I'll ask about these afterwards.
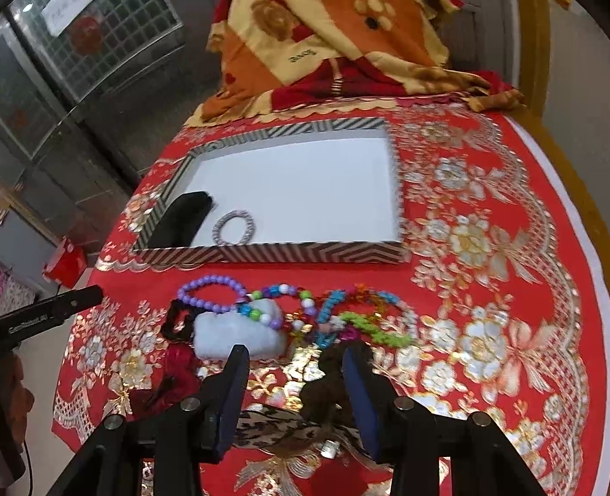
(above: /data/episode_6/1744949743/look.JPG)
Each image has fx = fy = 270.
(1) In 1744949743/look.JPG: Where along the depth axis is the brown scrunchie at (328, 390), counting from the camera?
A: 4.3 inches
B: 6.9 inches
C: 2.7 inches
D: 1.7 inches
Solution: B
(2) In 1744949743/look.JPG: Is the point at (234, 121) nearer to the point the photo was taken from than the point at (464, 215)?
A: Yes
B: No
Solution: B
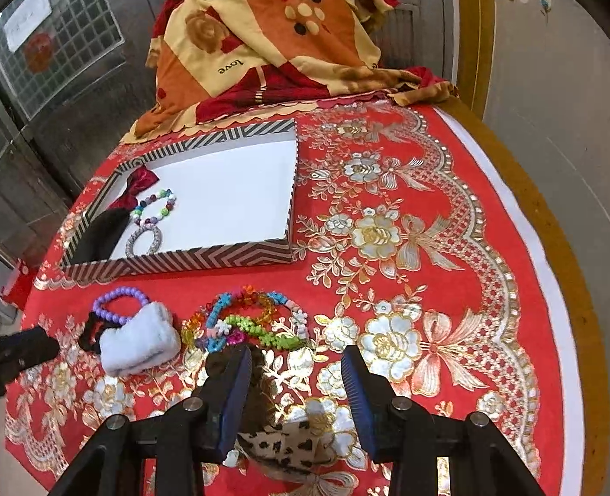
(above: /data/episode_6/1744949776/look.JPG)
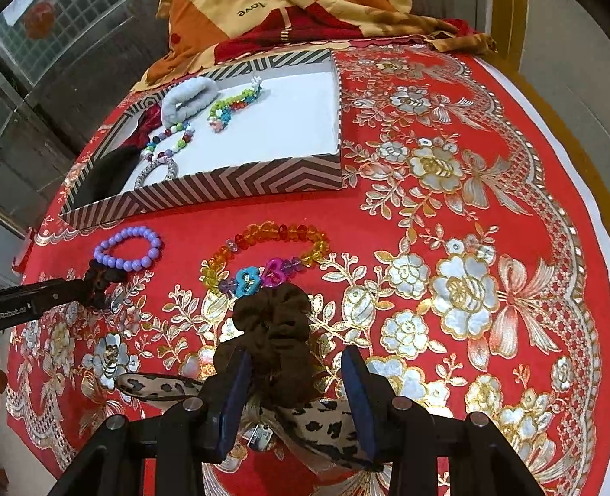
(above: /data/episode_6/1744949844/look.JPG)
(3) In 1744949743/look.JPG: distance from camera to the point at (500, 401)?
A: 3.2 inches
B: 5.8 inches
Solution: B
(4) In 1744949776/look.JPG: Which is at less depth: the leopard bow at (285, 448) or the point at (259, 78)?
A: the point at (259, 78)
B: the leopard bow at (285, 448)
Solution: B
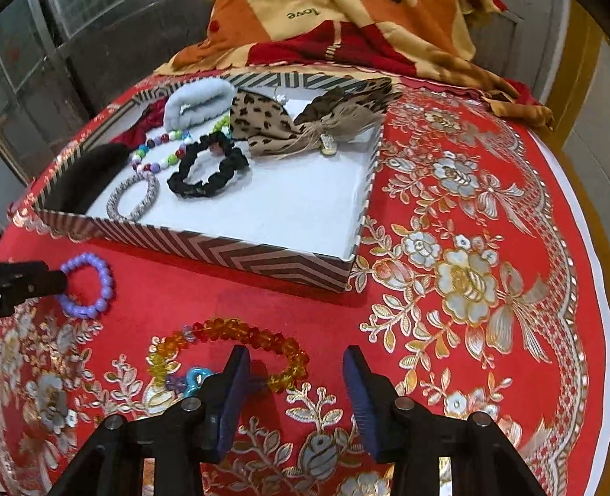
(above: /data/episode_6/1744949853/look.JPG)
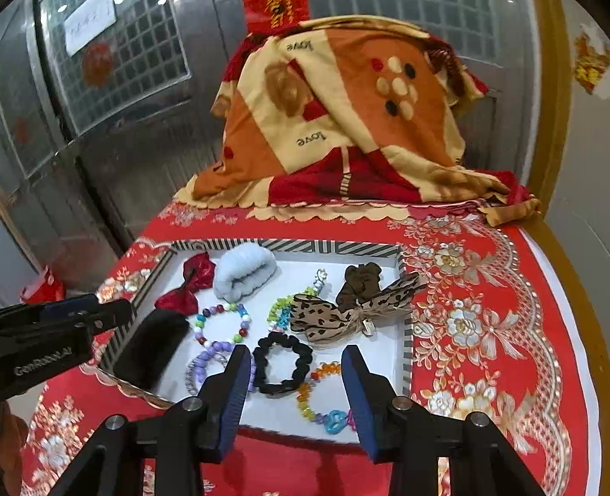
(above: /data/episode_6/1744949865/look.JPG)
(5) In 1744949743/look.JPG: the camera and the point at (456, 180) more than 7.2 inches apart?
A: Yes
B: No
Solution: A
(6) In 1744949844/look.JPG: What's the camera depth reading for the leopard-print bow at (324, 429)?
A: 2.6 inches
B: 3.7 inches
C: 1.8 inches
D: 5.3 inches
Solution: B
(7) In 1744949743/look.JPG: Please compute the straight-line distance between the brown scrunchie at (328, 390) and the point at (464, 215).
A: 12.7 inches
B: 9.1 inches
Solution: B
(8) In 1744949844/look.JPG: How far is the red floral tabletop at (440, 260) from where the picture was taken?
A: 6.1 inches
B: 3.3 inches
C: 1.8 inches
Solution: A
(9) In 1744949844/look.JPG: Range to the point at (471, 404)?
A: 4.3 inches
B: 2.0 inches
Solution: A
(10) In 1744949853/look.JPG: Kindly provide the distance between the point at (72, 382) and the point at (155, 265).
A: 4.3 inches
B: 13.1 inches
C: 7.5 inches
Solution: A
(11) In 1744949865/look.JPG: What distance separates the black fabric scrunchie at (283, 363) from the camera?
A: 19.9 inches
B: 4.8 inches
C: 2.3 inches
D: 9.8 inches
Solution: D
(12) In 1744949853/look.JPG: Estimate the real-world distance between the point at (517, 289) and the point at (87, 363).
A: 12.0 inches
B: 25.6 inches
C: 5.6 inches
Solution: A
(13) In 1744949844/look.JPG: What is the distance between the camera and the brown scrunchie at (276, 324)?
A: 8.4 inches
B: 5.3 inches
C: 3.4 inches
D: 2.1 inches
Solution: B
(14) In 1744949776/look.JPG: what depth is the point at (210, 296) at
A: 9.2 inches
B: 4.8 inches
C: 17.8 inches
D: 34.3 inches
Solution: A
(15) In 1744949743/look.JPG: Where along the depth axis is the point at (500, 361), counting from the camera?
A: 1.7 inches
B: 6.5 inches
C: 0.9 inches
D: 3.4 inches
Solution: B
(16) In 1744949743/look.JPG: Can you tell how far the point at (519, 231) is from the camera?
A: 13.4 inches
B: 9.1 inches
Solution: B
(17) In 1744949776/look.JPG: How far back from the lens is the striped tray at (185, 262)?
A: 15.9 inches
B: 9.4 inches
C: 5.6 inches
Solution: B
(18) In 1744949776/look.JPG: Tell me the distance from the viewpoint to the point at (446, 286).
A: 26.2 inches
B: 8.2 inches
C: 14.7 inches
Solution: B
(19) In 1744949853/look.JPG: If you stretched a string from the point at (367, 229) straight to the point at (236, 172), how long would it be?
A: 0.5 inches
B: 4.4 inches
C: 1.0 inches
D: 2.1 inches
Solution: B
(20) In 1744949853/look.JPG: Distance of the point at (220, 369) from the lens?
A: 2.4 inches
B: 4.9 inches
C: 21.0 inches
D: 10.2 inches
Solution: B
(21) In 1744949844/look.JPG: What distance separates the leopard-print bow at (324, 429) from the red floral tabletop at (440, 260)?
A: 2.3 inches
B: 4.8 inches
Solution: B
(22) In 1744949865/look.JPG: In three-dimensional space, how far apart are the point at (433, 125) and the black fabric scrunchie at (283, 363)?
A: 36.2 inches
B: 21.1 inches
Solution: B
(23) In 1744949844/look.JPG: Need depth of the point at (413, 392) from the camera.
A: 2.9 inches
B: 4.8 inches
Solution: B
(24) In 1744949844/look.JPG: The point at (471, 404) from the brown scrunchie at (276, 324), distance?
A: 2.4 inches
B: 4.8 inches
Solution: B
